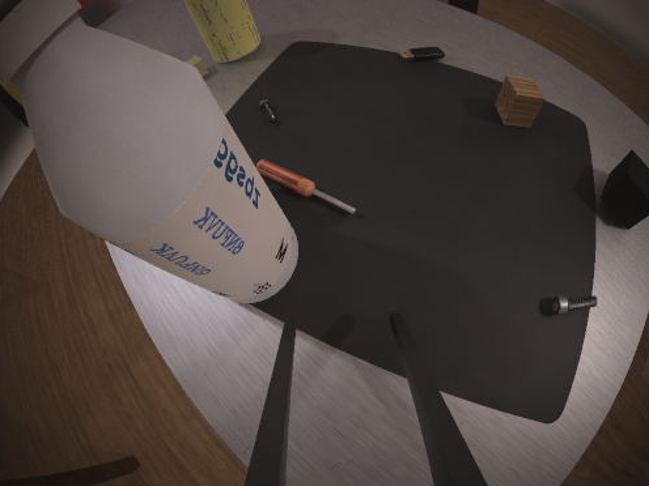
Q: how far behind the bottle near 141,150, depth-wise, is the spot at 335,60 in inches?
A: 7.7 inches.
Q: how far behind the bolt near 572,303, depth-wise, is the spot at 278,52 in inches?
A: 5.9 inches.
Q: how far behind the plug near 423,54, depth-wise, is the spot at 26,352 in inches?
A: 38.0 inches.
Q: how far behind the screwdriver near 296,183, depth-wise, is the cube near 198,64 in inches?
A: 3.2 inches.
Q: Which of the block near 518,101 or the spot at 535,71 is the shorter distance from the camera?
A: The block near 518,101.
Q: Could you check if the spot at 497,110 is closer to the camera than 13 inches?
A: Yep.
Q: What distance is the spot at 531,386 from the camera at in inches?
A: 5.0 inches.
Q: The screwdriver near 296,183 to the bolt near 572,303, how far in inches?
A: 7.9 inches.
